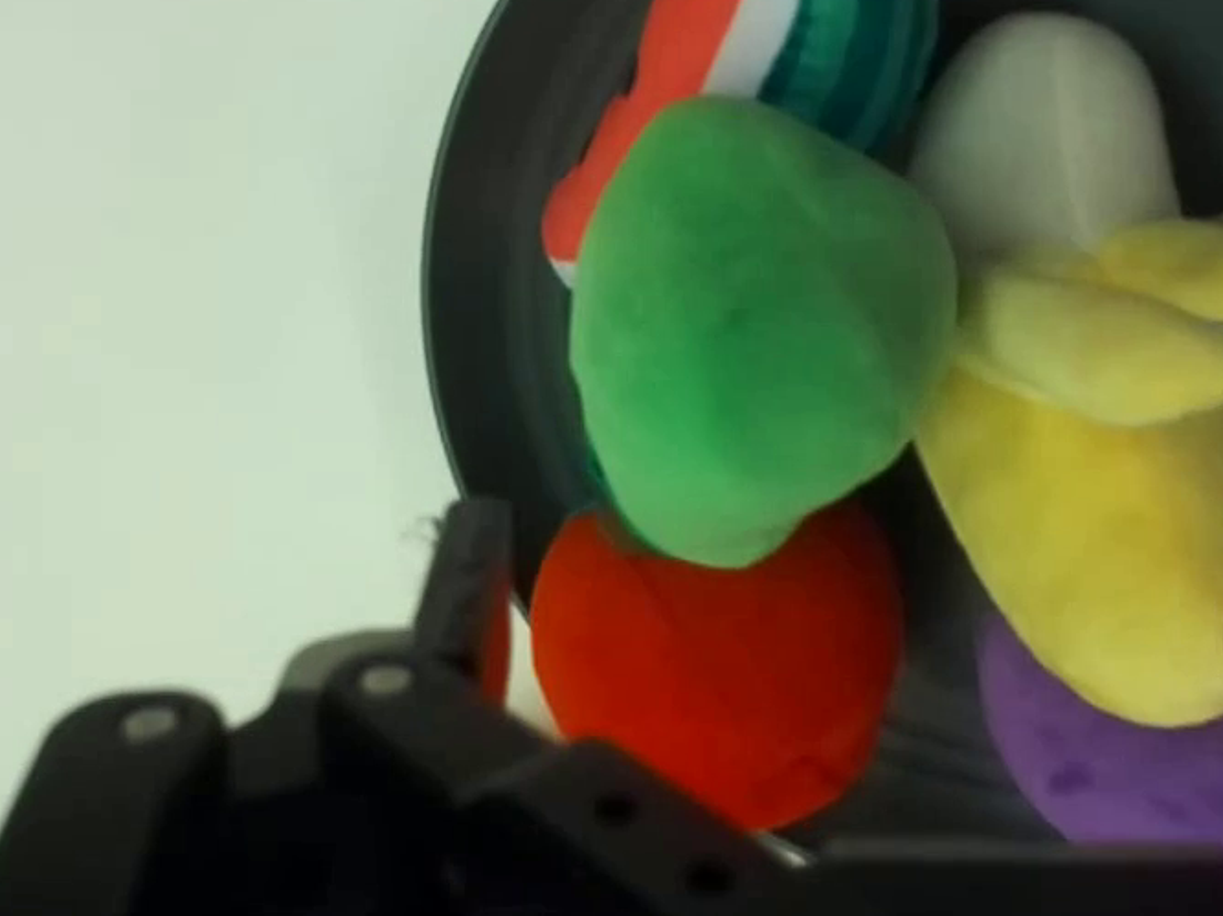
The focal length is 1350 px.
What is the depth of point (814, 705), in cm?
27.2
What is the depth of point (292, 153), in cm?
35.5
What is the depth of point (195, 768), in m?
0.103
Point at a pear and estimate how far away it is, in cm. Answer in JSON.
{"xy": [755, 322], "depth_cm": 19.4}
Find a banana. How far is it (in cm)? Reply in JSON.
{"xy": [1088, 516], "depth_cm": 21.5}
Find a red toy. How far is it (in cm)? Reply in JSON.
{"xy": [718, 663], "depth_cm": 26.9}
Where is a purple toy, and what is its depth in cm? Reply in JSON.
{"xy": [1172, 773], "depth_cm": 24.1}
